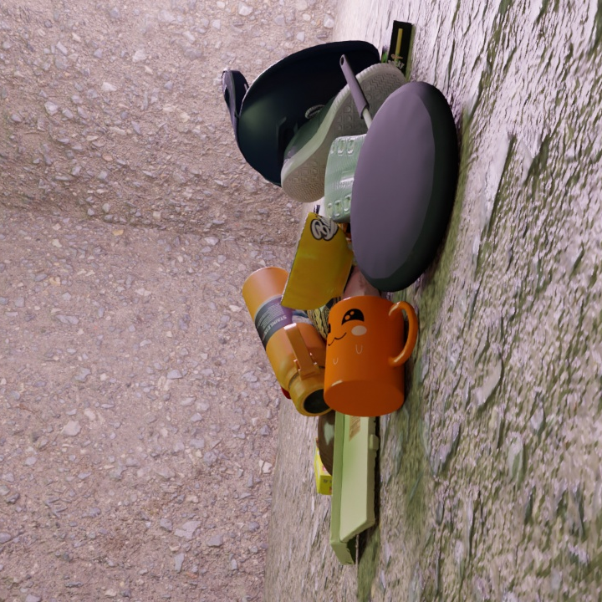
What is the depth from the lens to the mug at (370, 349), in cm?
75.1
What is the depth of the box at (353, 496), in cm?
88.8
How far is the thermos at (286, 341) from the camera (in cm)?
102.1
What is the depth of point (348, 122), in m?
0.959
